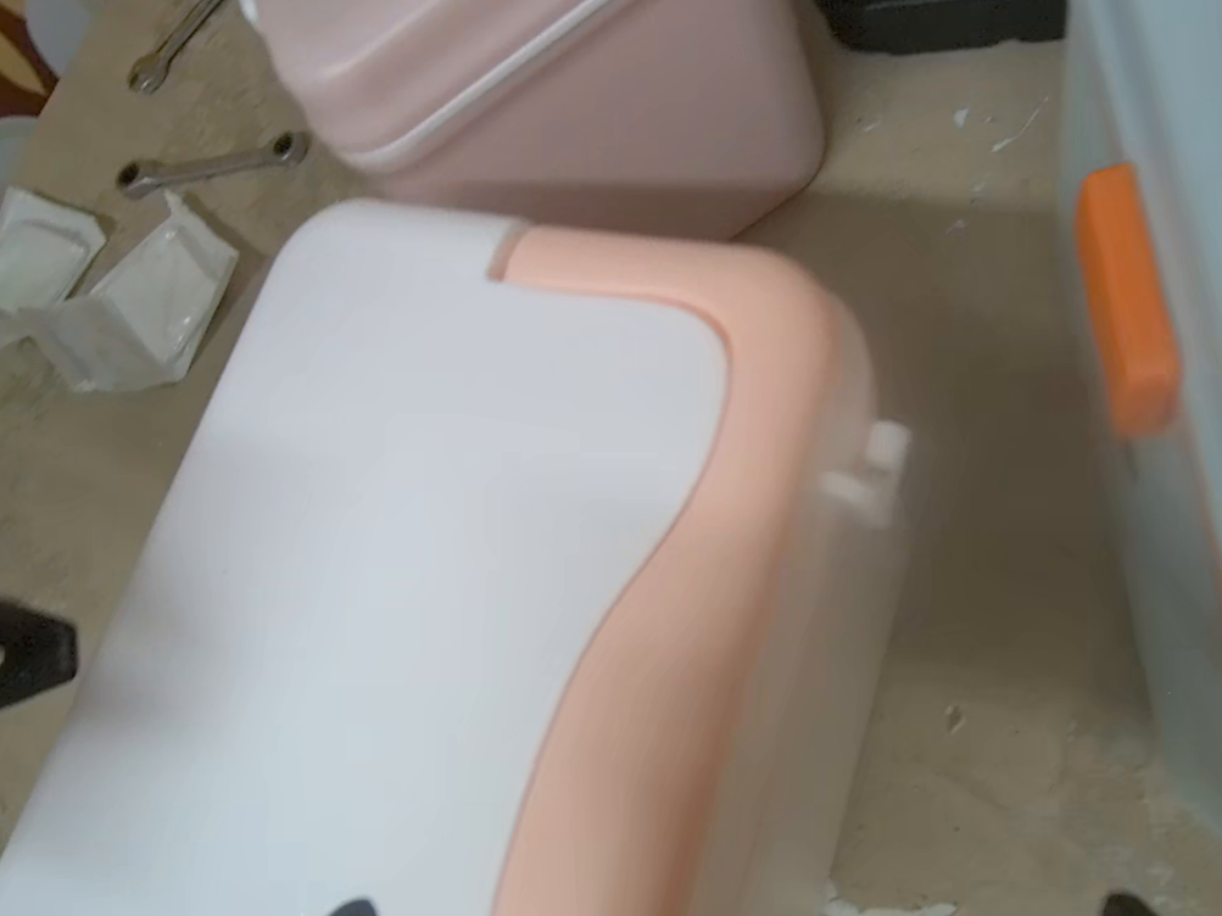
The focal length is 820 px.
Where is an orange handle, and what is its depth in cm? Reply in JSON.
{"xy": [1138, 351], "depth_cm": 15.1}
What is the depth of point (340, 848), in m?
0.151
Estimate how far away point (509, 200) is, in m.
0.277
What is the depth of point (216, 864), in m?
0.159
